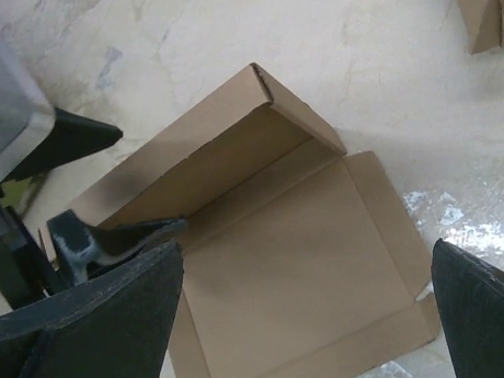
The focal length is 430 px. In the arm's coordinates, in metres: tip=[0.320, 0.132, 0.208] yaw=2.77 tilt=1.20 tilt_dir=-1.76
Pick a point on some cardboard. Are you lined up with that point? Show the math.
Cardboard: pixel (306, 256)
Spot straight below the gripper: (420, 287)
Gap right in the picture ~ -0.091 m
Gap up in the picture ~ 0.028 m
Picture right, in the arm's axes = (cos(yaw), sin(yaw)) = (cos(2.77), sin(2.77)) = (-0.932, 0.363)
Picture up, in the arm's axes = (-sin(yaw), cos(yaw)) = (-0.363, -0.932)
Move = gap right * picture right + gap up * picture up = -0.091 * (-0.932, 0.363) + 0.028 * (-0.363, -0.932) = (0.075, -0.059) m
Goal = tip + move = (0.320, 0.132) + (0.075, -0.059) = (0.395, 0.073) m
Length of the move = sqrt(0.075**2 + (-0.059)**2) = 0.095 m
Lined up (within 0.02 m)? 0.095 >= 0.02, so no
